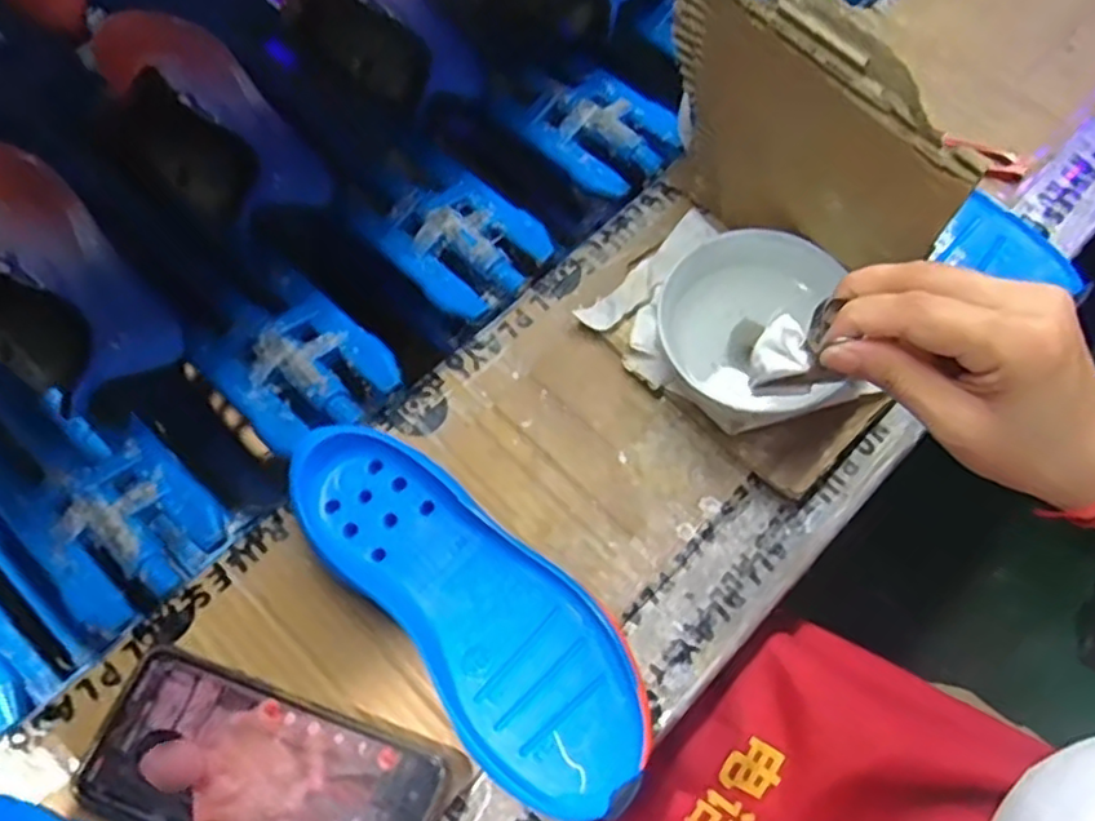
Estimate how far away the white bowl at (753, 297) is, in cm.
45.3
